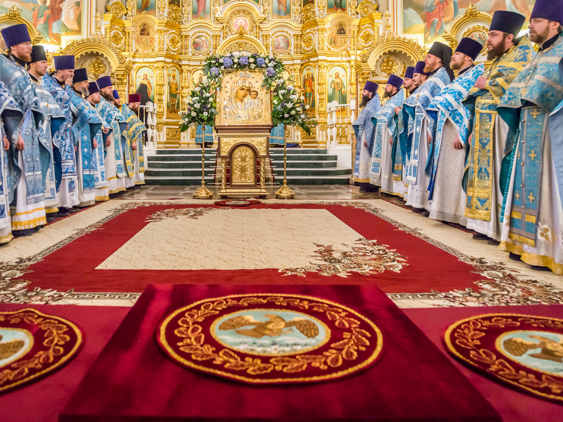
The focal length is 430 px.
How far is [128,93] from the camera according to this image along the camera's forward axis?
659 inches

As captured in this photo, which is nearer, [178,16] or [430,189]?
[430,189]

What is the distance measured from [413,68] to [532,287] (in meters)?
5.31

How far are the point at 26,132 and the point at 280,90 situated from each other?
478cm

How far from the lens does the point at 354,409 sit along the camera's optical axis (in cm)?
133

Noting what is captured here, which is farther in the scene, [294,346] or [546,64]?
[546,64]

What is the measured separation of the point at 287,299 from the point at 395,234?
2788mm

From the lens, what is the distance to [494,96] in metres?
4.05

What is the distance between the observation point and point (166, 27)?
1704 cm

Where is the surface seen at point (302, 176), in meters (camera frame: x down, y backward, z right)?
(-0.96, -12.24, 0.60)

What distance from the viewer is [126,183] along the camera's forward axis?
10.2 metres

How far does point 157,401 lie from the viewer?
1353 mm

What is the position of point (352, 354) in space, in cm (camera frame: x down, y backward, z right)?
(55, -166, 27)

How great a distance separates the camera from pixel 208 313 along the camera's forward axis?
6.83ft

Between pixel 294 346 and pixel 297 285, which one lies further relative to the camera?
pixel 297 285

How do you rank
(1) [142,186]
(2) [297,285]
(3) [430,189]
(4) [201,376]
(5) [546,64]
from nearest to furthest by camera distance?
(4) [201,376], (2) [297,285], (5) [546,64], (3) [430,189], (1) [142,186]

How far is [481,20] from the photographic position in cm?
1433

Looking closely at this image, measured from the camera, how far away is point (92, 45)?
50.7ft

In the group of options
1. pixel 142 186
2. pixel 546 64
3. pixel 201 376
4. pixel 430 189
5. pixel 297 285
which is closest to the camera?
pixel 201 376

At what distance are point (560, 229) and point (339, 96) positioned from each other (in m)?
14.5

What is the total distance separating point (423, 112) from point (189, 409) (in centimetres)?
541

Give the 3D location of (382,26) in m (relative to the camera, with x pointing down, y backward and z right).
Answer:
(-7.16, -16.83, 3.93)

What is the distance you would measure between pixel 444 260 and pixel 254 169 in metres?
5.39
